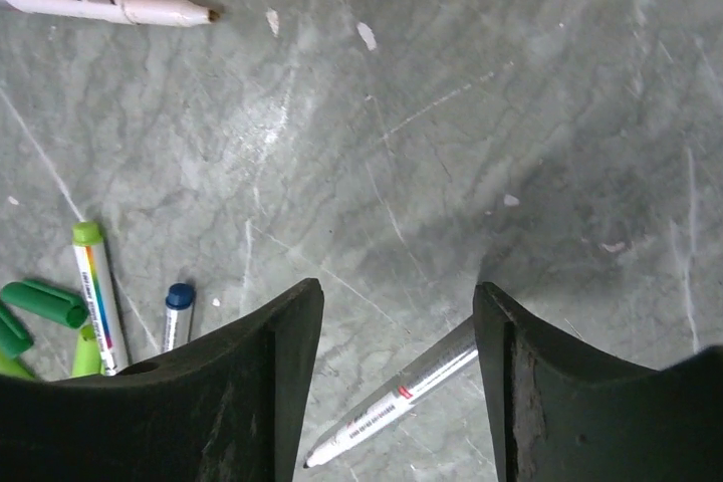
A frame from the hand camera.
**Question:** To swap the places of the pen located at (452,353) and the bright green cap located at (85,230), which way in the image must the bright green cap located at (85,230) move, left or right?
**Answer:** Right

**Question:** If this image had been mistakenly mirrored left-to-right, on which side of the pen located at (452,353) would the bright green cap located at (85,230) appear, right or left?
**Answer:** Right

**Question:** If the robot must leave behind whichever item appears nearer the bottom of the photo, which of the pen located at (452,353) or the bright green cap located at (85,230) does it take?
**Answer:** The bright green cap

